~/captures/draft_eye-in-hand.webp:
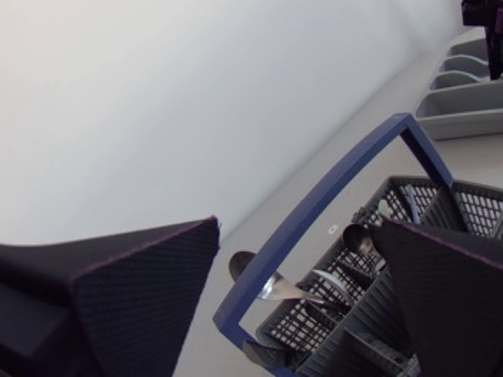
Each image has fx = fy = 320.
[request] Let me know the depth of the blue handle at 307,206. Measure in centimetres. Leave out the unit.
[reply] 20.6
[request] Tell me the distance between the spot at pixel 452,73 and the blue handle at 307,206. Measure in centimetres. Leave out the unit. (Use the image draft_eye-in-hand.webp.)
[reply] 49.4
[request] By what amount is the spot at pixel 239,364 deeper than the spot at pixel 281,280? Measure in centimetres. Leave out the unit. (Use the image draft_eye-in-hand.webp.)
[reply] 13.5
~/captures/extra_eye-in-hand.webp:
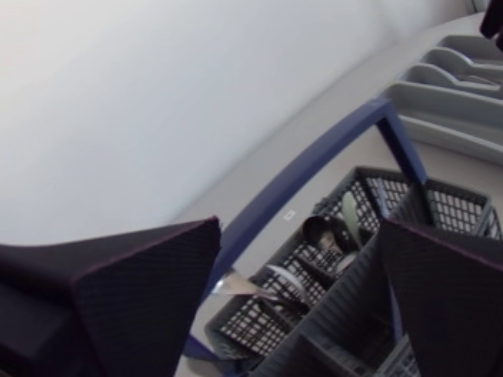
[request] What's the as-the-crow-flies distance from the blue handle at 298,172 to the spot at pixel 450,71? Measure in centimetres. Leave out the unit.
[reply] 50.4
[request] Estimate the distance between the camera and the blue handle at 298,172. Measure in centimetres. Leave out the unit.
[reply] 18.6
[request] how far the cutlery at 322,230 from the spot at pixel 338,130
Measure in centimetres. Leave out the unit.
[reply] 12.1
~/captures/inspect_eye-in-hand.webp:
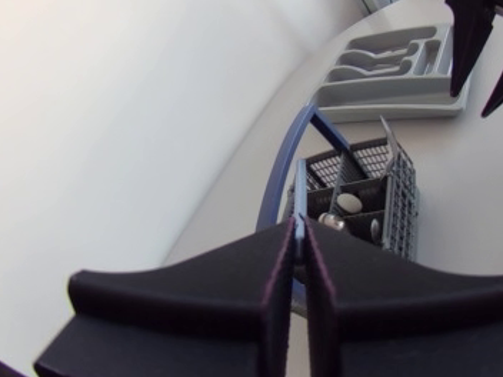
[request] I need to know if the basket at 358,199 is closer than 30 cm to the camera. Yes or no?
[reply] no
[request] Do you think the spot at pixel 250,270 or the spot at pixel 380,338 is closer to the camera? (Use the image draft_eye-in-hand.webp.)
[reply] spot at pixel 250,270
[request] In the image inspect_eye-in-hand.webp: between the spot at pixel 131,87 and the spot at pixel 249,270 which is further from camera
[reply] spot at pixel 131,87
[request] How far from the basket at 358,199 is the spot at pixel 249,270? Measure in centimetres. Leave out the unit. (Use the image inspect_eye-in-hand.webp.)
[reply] 35.3
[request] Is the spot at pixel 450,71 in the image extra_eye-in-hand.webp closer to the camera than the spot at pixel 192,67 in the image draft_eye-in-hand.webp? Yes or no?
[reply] yes
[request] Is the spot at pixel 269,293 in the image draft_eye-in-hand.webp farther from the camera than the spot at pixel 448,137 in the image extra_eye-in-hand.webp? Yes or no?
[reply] no
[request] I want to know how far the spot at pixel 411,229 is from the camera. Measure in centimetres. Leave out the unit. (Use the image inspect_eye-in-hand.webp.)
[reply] 37.6
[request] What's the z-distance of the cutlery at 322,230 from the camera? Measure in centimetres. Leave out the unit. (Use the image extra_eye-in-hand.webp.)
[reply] 29.1
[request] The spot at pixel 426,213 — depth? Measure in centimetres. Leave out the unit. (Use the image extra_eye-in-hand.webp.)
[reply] 25.9
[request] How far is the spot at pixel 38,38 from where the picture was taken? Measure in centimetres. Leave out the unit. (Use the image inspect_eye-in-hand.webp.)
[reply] 57.8
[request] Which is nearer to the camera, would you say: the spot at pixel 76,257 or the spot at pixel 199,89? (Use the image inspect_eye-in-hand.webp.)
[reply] spot at pixel 76,257
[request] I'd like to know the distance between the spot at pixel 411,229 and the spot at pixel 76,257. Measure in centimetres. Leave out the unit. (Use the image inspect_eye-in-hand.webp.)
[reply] 70.5
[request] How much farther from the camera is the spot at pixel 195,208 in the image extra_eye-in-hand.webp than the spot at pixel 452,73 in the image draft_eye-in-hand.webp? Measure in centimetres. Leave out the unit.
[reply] 22.0
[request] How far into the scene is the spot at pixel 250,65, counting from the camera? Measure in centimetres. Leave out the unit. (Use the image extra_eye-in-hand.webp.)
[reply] 70.0
